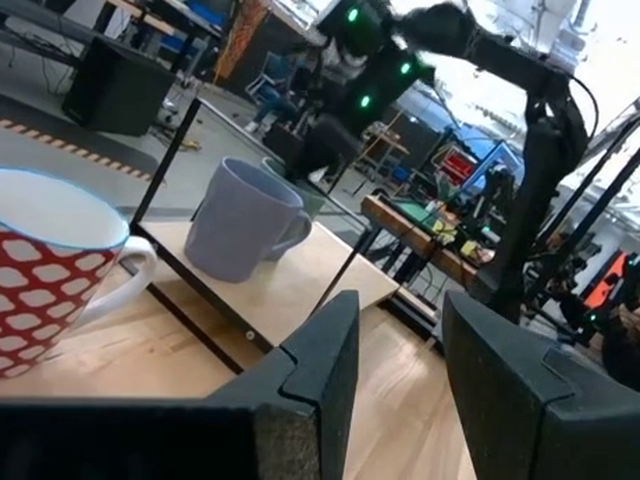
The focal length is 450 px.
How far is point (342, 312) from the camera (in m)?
0.090
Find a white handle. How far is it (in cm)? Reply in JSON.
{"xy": [138, 248], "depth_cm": 29.8}
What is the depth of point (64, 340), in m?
0.322
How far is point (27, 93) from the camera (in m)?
2.933
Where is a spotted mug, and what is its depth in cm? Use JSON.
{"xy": [34, 242], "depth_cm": 22.5}
